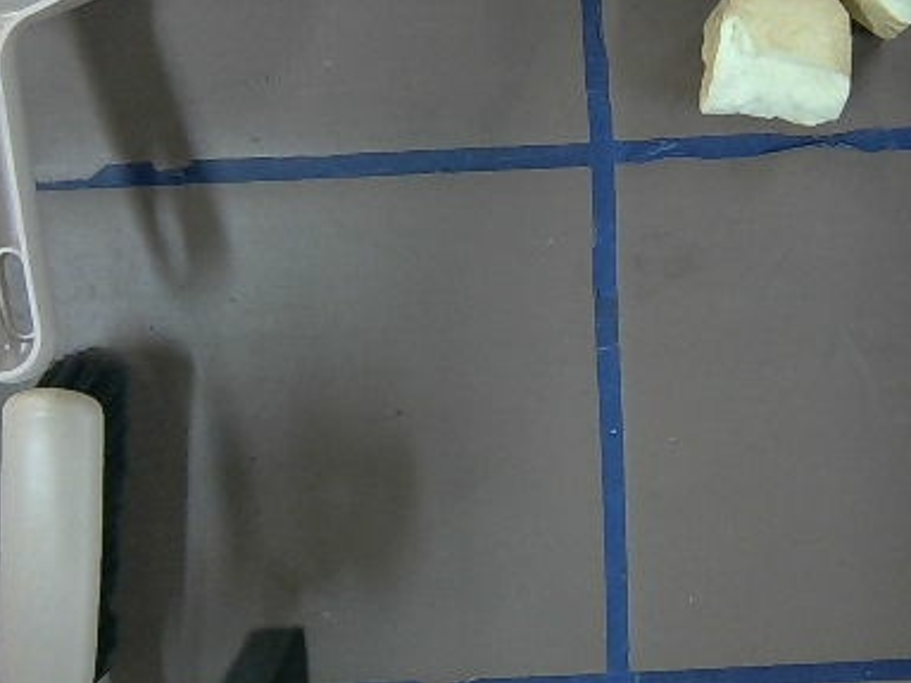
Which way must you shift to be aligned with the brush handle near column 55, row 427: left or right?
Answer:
Left
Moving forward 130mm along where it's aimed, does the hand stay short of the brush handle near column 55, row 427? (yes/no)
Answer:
Yes
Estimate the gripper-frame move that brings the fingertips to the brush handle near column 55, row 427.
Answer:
204mm to the left; 40mm down; 260mm forward
